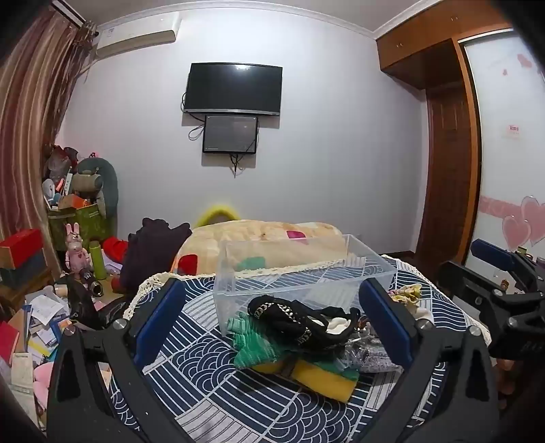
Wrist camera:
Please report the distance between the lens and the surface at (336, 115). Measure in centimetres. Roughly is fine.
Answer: 159 centimetres
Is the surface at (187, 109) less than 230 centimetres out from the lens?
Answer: yes
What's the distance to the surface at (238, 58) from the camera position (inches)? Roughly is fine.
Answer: 52 inches
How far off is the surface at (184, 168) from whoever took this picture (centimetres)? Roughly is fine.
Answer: 147 centimetres
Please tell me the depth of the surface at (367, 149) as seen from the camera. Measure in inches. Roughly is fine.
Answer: 68 inches
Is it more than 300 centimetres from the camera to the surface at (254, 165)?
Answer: no
